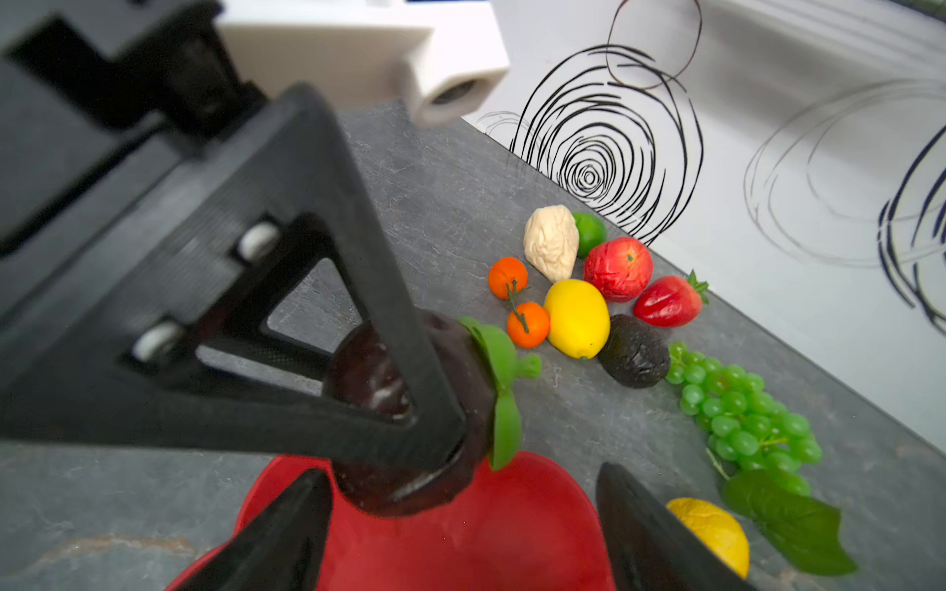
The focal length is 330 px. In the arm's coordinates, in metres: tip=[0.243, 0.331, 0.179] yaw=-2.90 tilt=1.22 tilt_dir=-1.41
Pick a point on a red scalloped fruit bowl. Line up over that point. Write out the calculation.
Red scalloped fruit bowl: pixel (517, 536)
Going straight down, the gripper lands at: (458, 481)
Offset right in the picture ≈ 0.074 m
Offset up in the picture ≈ 0.011 m (measured in the arm's xy plane; from this camera angle, the point appears below the landing spot)
Picture right, in the arm's axes = (cos(yaw), sin(yaw)) = (cos(-2.90), sin(-2.90)) = (-0.971, -0.239)
Picture up, in the arm's axes = (-sin(yaw), cos(yaw)) = (0.239, -0.971)
Move = offset right × picture right + offset up × picture up = 0.074 × (-0.971, -0.239) + 0.011 × (0.239, -0.971) = (-0.069, -0.028) m
Target = tip + move = (0.243, 0.331) + (-0.069, -0.028) = (0.174, 0.303) m
Distance to move = √((-0.069)² + (-0.028)²) = 0.074 m
Lined up to begin with (within 0.02 m)? 0.074 ≥ 0.02, so no
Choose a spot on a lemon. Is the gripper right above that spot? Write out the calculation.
Lemon: pixel (576, 306)
Going straight down, the gripper lands at: (458, 481)
Offset right in the picture ≈ 0.143 m
Offset up in the picture ≈ 0.182 m
Picture right, in the arm's axes = (cos(yaw), sin(yaw)) = (cos(-2.90), sin(-2.90)) = (-0.971, -0.239)
Picture up, in the arm's axes = (-sin(yaw), cos(yaw)) = (0.239, -0.971)
Move = offset right × picture right + offset up × picture up = 0.143 × (-0.971, -0.239) + 0.182 × (0.239, -0.971) = (-0.095, -0.211) m
Target = tip + move = (0.243, 0.331) + (-0.095, -0.211) = (0.148, 0.120) m
Distance to move = √((-0.095)² + (-0.211)²) = 0.231 m
Lined up (within 0.02 m)? 0.231 ≥ 0.02, so no
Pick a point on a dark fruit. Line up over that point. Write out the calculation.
Dark fruit: pixel (635, 355)
Going straight down, the gripper lands at: (458, 481)
Offset right in the picture ≈ 0.195 m
Offset up in the picture ≈ 0.140 m
Picture right, in the arm's axes = (cos(yaw), sin(yaw)) = (cos(-2.90), sin(-2.90)) = (-0.971, -0.239)
Picture up, in the arm's axes = (-sin(yaw), cos(yaw)) = (0.239, -0.971)
Move = offset right × picture right + offset up × picture up = 0.195 × (-0.971, -0.239) + 0.140 × (0.239, -0.971) = (-0.156, -0.183) m
Target = tip + move = (0.243, 0.331) + (-0.156, -0.183) = (0.087, 0.148) m
Distance to move = √((-0.156)² + (-0.183)²) = 0.240 m
Lined up to begin with (within 0.02 m)? 0.240 ≥ 0.02, so no
